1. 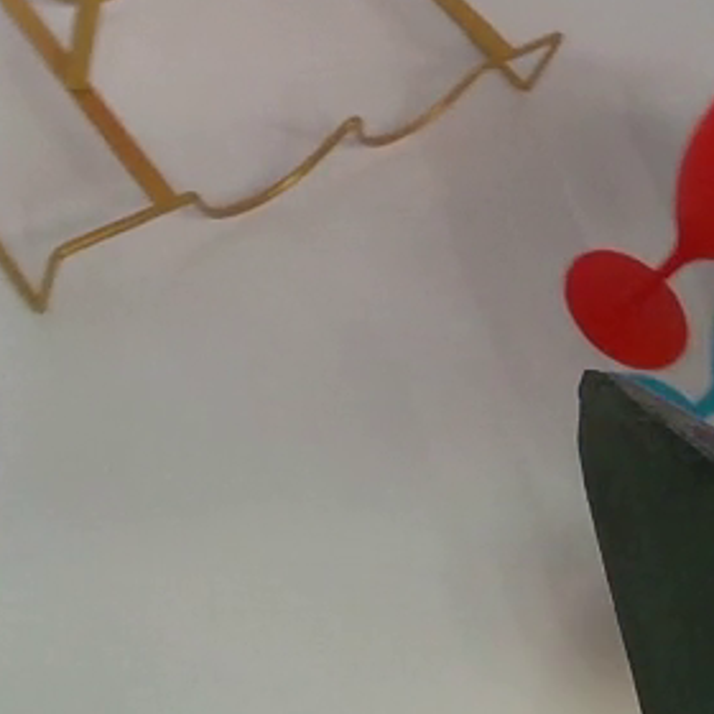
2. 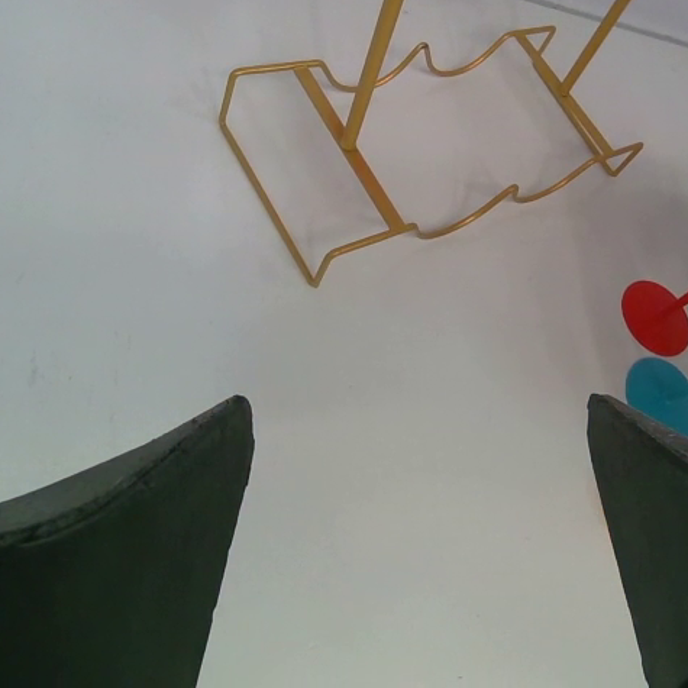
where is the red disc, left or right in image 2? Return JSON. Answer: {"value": "right"}
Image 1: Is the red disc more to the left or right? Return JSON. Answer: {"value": "right"}
